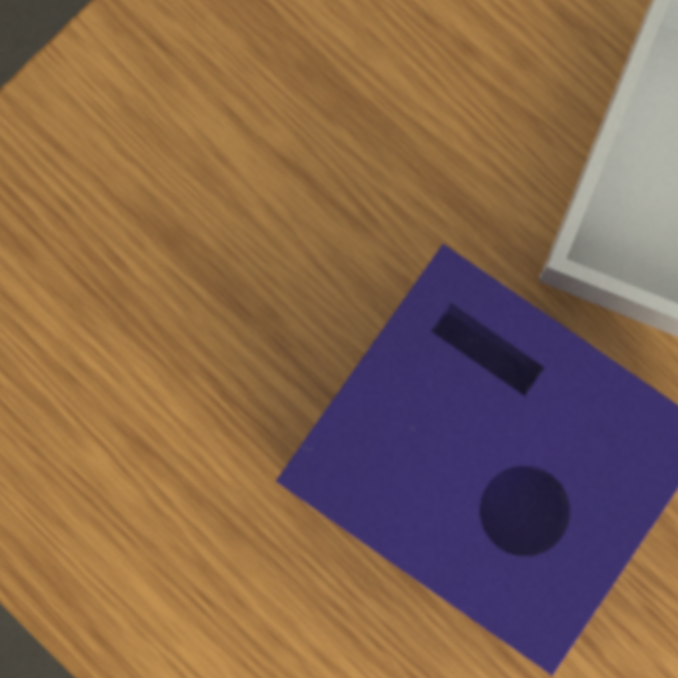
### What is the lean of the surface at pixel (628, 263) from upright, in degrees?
90

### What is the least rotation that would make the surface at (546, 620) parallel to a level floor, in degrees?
0

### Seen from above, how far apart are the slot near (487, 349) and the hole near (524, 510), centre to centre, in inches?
2

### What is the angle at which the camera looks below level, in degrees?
83

